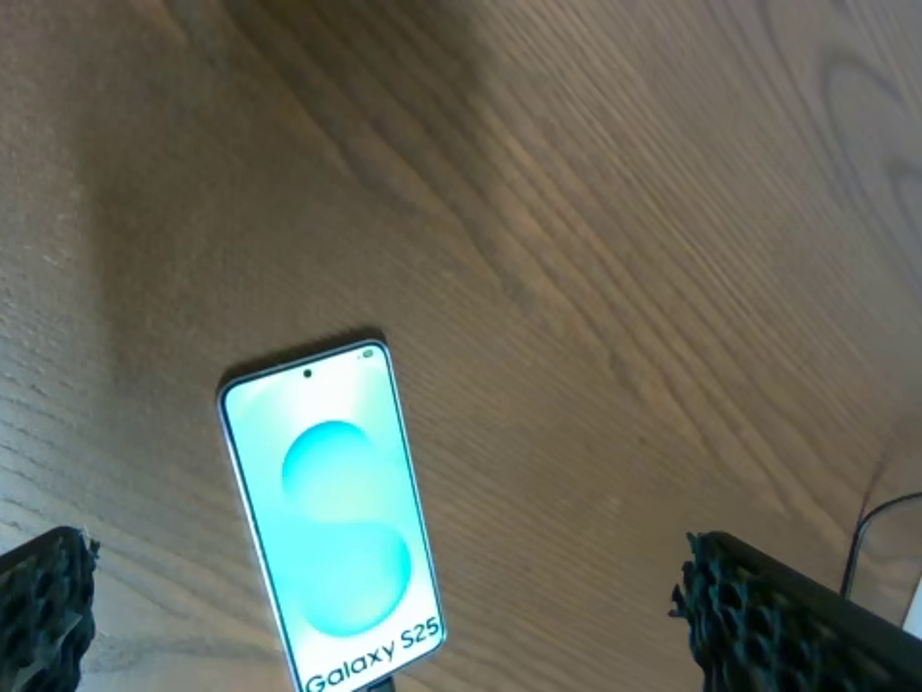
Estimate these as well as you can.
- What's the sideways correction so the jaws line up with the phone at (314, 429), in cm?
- 2.7 centimetres to the left.
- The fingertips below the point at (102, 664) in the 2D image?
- No.
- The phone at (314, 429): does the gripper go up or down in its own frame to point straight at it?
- Down.
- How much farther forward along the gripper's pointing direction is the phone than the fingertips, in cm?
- 13.3 centimetres.
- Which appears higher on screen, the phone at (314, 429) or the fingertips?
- The phone at (314, 429).
